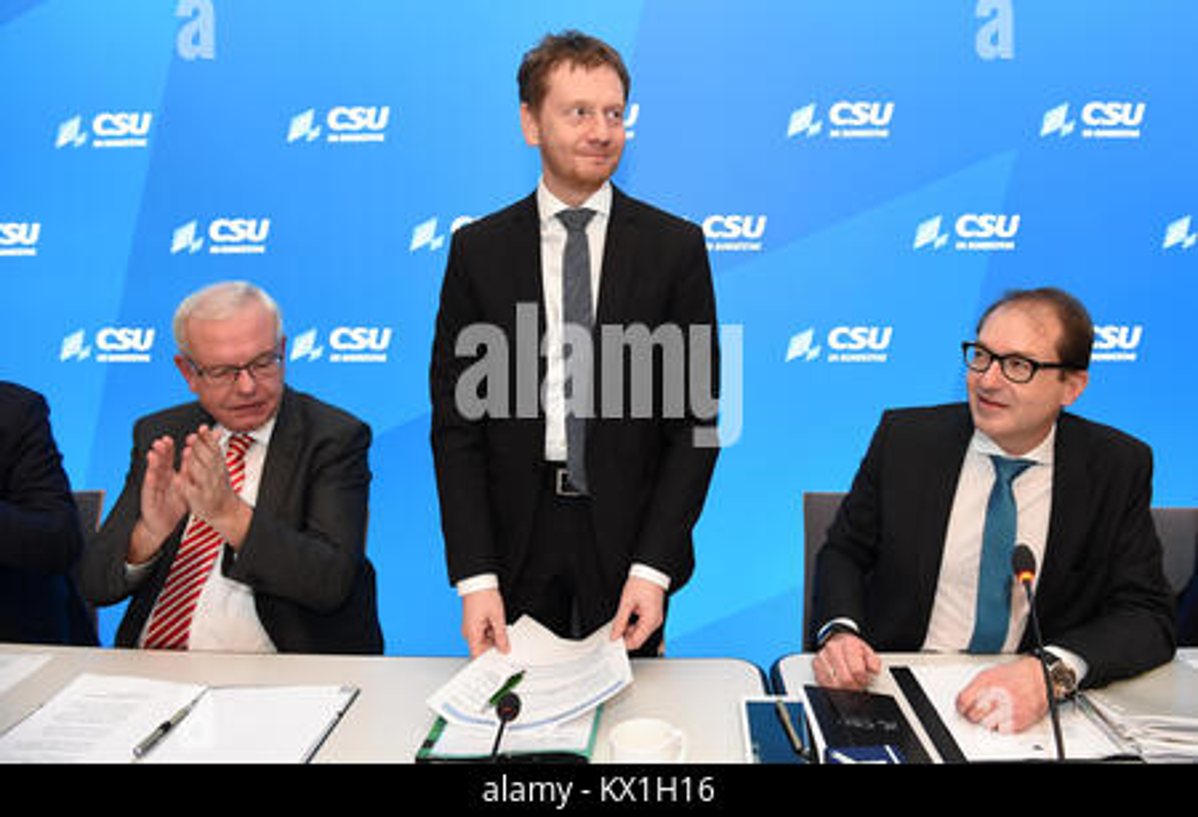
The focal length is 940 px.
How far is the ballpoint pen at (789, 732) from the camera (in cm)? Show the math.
Opposite edges: (777, 700), (803, 758)
Physical size across the view ≈ 10.5 cm
Apparent size = √((803 − 777)² + (758 − 700)²) = 64 px
Distance from the camera = focal length × physical size ÷ apparent size = 940 × 10.5 ÷ 64 = 154.2 cm
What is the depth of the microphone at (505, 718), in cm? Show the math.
Opposite edges: (513, 690), (491, 759)
Physical size across the view ≈ 10.8 cm
Apparent size = √((513 − 491)² + (759 − 690)²) = 72 px
Distance from the camera = focal length × physical size ÷ apparent size = 940 × 10.8 ÷ 72 = 141.0 cm
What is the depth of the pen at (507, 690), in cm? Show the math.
Opposite edges: (523, 670), (491, 704)
Physical size across the view ≈ 7.9 cm
Apparent size = √((523 − 491)² + (704 − 670)²) = 47 px
Distance from the camera = focal length × physical size ÷ apparent size = 940 × 7.9 ÷ 47 = 158.0 cm
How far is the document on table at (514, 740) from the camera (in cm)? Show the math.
Opposite edges: (425, 736), (596, 733)
Physical size across the view ≈ 26.8 cm
Apparent size = √((596 − 425)² + (736 − 733)²) = 171 px
Distance from the camera = focal length × physical size ÷ apparent size = 940 × 26.8 ÷ 171 = 147.3 cm
